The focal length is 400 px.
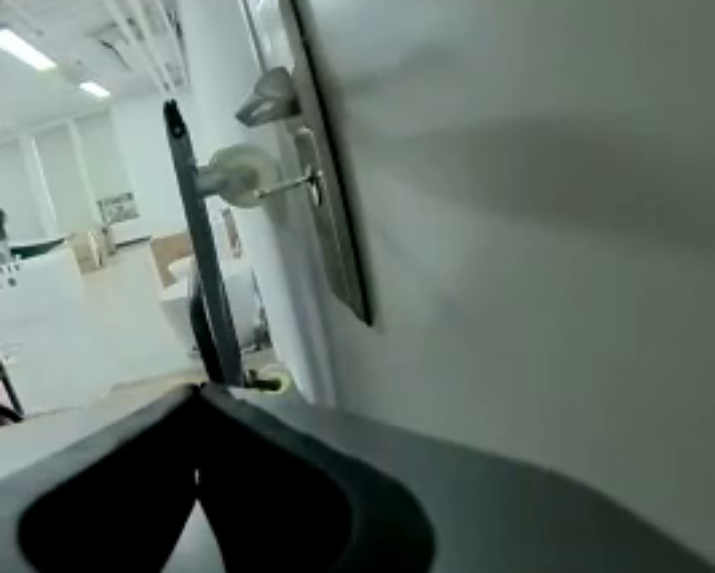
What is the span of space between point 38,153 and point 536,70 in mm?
6092

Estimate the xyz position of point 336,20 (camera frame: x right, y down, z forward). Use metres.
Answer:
(-0.003, -0.167, 0.228)

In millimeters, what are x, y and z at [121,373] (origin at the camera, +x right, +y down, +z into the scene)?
(-1347, 584, 2168)

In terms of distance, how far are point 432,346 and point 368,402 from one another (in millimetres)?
227

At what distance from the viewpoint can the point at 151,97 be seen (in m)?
4.715

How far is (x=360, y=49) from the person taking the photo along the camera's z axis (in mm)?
219

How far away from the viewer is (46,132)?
13.534 ft

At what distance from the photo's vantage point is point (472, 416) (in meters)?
0.254

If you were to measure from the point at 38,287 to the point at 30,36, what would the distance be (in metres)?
2.518

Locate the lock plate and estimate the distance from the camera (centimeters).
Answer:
(314, 140), 31.3 centimeters

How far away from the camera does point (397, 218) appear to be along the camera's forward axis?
265 millimetres

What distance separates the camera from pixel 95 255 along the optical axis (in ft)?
14.035

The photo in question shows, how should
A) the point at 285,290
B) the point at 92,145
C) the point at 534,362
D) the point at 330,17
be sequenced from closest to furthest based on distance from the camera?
1. the point at 534,362
2. the point at 330,17
3. the point at 285,290
4. the point at 92,145

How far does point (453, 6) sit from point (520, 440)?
19.8cm

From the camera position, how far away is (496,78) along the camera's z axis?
0.474 feet

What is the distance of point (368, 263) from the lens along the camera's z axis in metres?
0.339

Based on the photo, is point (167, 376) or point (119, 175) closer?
point (167, 376)

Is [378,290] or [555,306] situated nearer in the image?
[555,306]
